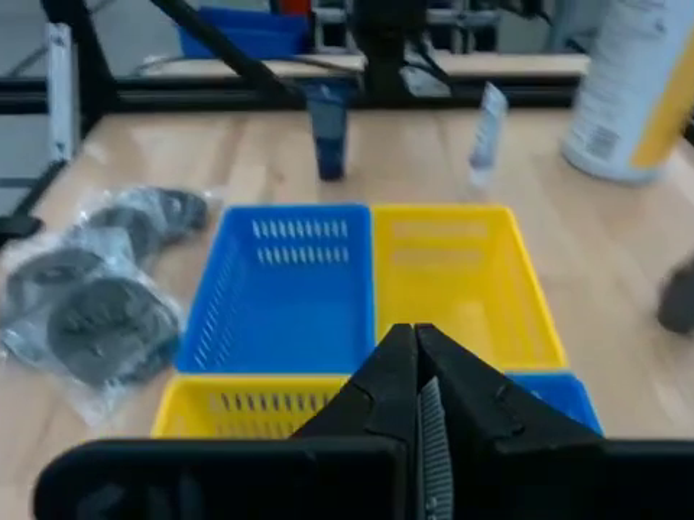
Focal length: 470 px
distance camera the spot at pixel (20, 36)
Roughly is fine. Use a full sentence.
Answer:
The spot at pixel (20, 36) lies at roughly 3010 millimeters from the camera.
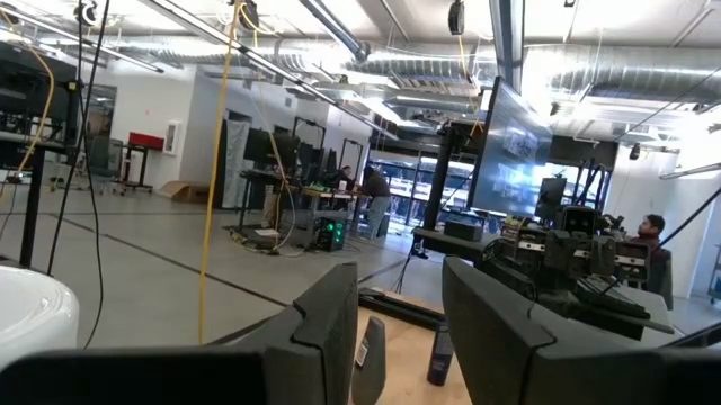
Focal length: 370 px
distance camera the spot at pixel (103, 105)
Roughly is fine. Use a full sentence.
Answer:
The spot at pixel (103, 105) lies at roughly 6062 millimeters from the camera.
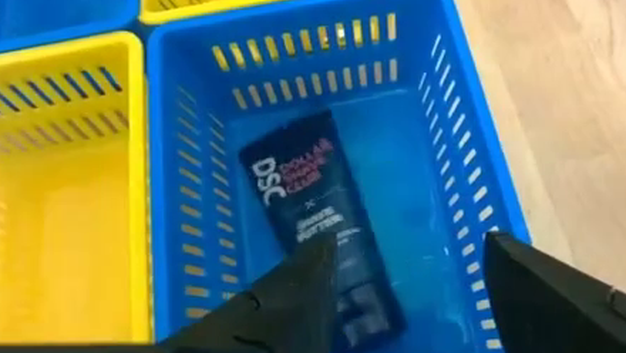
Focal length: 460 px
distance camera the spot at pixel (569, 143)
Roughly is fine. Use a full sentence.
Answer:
The spot at pixel (569, 143) lies at roughly 195 millimeters from the camera.
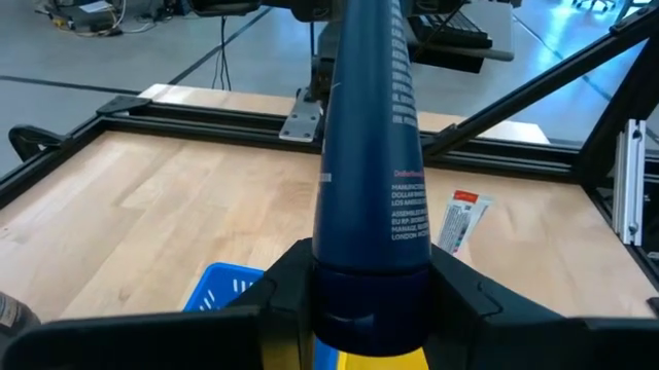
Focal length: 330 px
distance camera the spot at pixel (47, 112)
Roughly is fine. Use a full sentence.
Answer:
The spot at pixel (47, 112) lies at roughly 2170 millimeters from the camera.
